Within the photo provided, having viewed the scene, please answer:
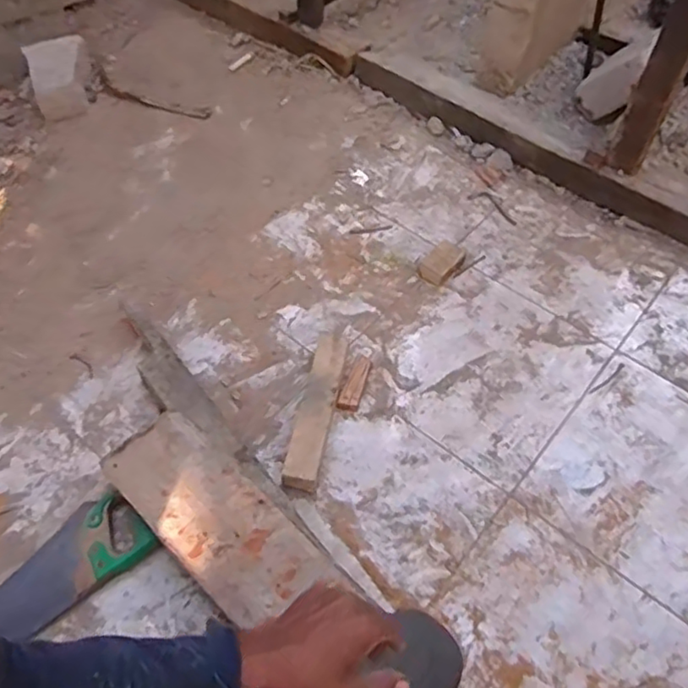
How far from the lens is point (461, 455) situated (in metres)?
1.090

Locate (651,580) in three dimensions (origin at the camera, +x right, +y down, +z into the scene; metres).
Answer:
(0.474, 0.365, 0.969)

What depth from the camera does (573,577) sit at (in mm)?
968

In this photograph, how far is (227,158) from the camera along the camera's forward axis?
62.80 inches

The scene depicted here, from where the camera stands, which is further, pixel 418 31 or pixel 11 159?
pixel 418 31

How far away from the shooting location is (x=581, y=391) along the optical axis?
1.173m

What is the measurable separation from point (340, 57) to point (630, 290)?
1.057 m

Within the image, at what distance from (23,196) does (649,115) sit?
1.420 m

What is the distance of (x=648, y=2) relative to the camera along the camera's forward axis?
2212mm

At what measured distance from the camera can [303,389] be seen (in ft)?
3.801

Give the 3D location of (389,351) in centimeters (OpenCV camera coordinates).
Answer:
(8.8, 1.4, 122.8)

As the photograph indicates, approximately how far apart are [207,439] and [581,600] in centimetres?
63.3

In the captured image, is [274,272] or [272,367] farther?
[274,272]

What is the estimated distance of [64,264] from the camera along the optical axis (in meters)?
1.345

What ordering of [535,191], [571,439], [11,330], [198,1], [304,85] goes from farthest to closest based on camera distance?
[198,1]
[304,85]
[535,191]
[11,330]
[571,439]

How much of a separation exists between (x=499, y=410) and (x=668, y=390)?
32.9 centimetres

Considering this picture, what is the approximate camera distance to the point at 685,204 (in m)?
1.413

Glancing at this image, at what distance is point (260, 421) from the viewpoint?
1122 mm

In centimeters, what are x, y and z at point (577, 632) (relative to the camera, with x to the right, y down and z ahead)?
(34.1, 42.1, 91.5)

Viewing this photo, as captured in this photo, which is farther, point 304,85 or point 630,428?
point 304,85

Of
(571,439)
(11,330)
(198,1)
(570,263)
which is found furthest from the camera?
(198,1)

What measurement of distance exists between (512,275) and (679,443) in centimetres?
46.7

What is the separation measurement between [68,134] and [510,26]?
120.0cm
